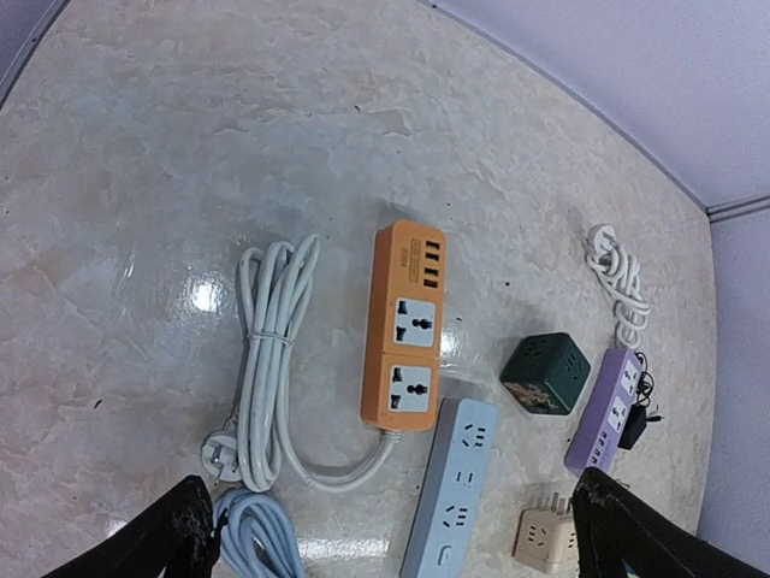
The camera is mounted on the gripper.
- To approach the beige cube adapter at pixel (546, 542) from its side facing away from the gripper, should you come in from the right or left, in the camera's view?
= right
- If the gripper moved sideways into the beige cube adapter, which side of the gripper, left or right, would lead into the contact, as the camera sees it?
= right
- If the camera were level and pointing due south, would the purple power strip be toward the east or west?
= west
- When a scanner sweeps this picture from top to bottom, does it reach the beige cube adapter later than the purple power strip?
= yes
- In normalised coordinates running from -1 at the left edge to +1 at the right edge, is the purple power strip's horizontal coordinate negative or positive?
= positive
